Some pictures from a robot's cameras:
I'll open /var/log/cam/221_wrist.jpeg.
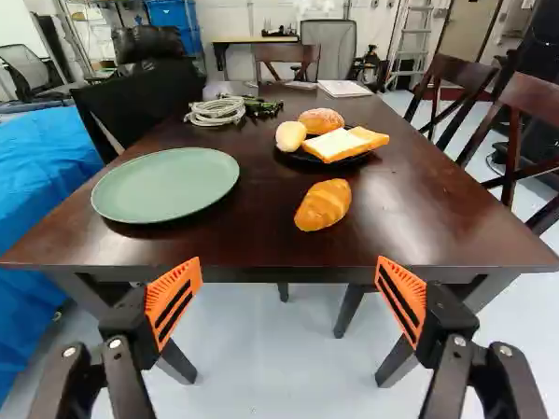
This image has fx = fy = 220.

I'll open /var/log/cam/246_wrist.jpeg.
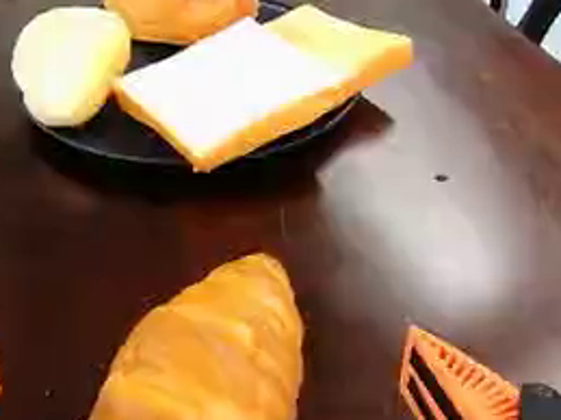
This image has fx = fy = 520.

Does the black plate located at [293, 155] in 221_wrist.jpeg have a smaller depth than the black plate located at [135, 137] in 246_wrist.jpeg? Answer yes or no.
No.
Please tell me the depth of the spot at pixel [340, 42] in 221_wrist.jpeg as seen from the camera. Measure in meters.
1.843 m.
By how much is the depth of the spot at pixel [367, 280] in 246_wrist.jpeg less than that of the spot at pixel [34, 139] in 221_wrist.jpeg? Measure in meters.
0.898 m.
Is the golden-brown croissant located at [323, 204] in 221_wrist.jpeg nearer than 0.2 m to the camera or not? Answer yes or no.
No.
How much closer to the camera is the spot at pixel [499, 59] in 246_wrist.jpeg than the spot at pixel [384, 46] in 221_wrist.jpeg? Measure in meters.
3.494 m.
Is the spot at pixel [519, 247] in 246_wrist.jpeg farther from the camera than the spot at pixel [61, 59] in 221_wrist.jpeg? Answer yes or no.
No.
